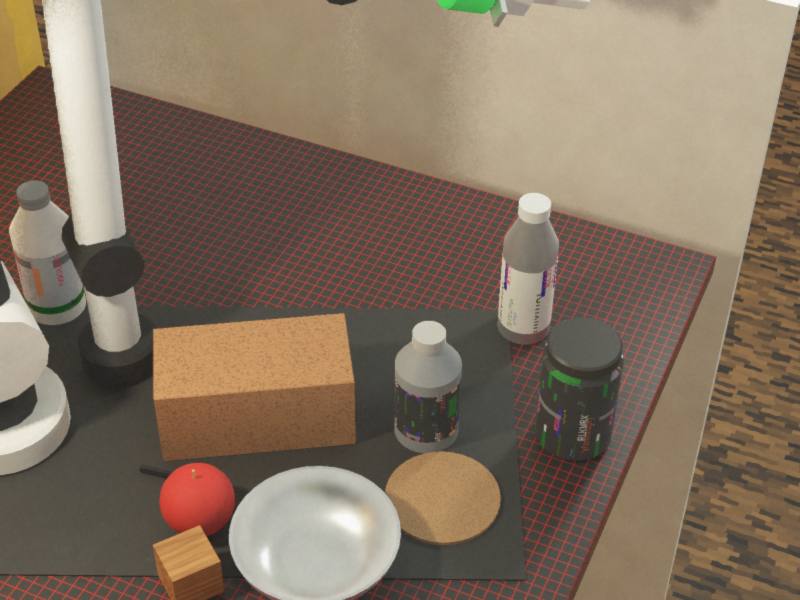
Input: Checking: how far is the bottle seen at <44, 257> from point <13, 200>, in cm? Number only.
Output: 23
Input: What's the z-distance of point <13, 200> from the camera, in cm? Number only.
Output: 163
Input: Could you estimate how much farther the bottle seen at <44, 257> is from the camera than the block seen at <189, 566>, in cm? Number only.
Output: 20
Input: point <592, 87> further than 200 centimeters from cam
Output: no
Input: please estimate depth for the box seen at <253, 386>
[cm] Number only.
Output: 131
